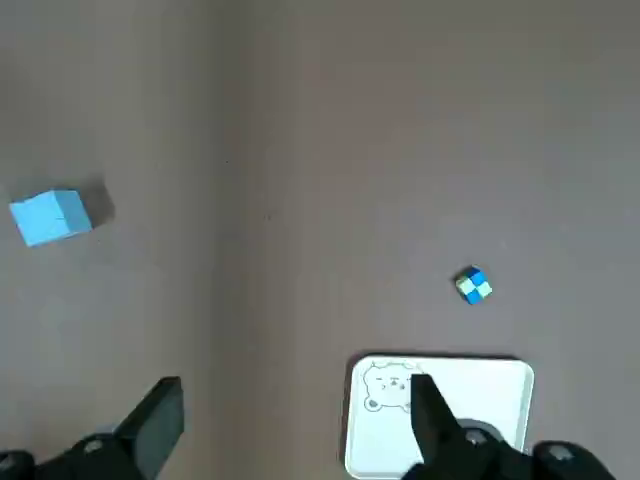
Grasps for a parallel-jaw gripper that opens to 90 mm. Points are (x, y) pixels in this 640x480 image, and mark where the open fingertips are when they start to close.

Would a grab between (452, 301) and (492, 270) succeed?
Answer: Yes

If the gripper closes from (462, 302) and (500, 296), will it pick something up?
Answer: No

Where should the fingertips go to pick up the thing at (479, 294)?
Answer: [[455, 296], [488, 274]]

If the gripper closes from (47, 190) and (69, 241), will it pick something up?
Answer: Yes

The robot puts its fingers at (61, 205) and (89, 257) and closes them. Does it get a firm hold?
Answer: No

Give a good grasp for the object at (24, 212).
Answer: [[41, 188], [66, 246]]

